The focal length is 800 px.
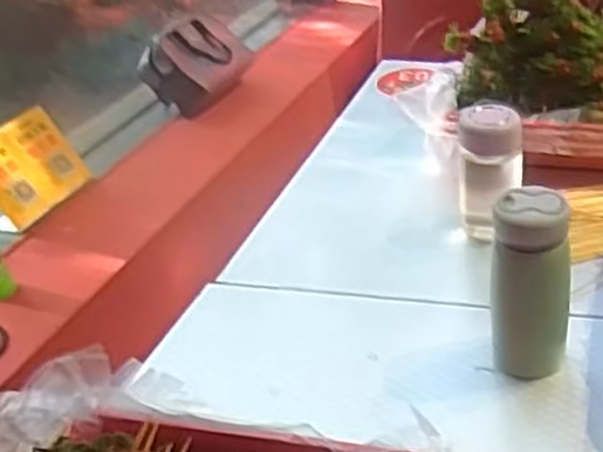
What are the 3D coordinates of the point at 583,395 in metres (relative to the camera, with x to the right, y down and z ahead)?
(0.230, 0.140, 0.622)

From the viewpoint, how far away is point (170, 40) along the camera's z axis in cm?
175.3

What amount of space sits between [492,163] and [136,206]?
0.848 m

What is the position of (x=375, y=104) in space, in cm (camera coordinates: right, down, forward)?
(10.7, -16.8, 114.0)

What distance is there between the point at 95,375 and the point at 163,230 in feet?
2.859

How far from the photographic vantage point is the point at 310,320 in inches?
30.30

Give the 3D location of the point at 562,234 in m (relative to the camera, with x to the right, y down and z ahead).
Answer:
(0.197, 0.006, 0.586)

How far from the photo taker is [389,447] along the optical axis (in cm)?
52.3

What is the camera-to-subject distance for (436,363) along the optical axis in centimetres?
69.5

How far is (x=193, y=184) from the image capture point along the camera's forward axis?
1.568 metres

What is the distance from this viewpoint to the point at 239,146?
1.684 meters

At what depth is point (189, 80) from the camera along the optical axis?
1.736 m

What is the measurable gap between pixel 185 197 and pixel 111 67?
0.958 metres

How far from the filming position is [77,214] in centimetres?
149.7

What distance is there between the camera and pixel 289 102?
1.834 m
